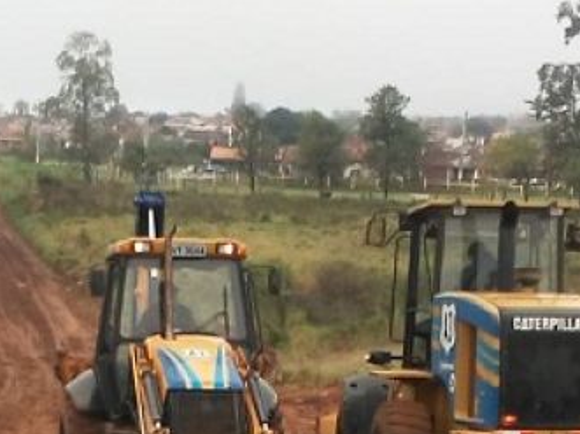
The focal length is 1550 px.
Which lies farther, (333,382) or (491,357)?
(333,382)

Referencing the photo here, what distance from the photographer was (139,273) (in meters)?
14.2

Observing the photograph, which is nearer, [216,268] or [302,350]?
[216,268]

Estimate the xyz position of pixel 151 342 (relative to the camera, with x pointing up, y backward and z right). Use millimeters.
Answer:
(-1082, -13353, -1195)

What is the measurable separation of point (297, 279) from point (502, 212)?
122 ft

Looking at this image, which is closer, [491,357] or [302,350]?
[491,357]

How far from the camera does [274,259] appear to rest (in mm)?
52060

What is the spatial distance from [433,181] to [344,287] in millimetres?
27304

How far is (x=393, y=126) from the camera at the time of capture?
6855 centimetres

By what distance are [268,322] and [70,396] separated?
27.6m

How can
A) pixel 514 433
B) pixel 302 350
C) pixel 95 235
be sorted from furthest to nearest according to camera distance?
pixel 95 235, pixel 302 350, pixel 514 433

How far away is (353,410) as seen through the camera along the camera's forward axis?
14.5 meters

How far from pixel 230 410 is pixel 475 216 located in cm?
266

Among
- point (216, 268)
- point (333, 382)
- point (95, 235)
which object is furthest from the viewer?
point (95, 235)

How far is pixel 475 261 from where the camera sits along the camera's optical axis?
13188 millimetres

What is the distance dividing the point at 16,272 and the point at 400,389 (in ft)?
162

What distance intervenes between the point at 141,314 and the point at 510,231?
3413 millimetres

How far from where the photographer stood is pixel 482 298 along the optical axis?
12499 mm

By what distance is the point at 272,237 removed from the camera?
61.3 metres

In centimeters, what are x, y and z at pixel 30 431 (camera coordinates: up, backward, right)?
(-355, -2547, -429)

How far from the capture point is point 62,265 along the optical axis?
204ft

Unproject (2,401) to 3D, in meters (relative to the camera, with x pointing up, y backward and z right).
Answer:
(-3.75, -31.26, -5.83)

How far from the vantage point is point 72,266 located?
61.2 meters
